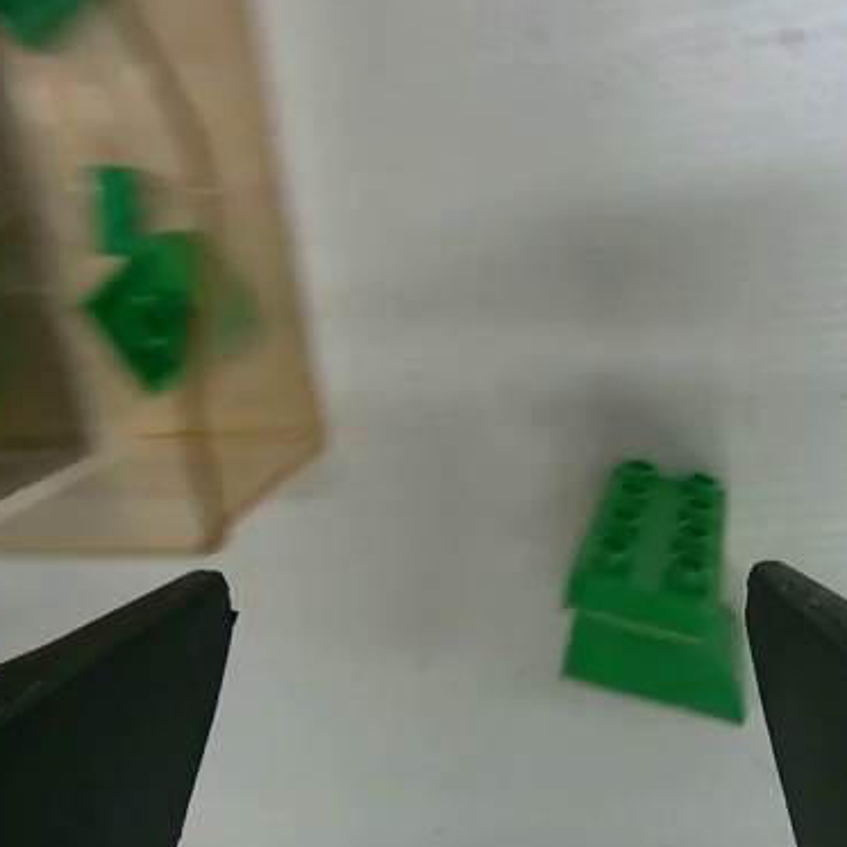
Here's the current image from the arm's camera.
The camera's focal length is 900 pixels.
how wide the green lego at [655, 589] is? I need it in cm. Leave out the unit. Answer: 3.2
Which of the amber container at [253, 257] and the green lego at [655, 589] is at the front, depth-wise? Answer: green lego
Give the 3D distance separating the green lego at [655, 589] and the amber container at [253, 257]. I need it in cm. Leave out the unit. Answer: 14.5
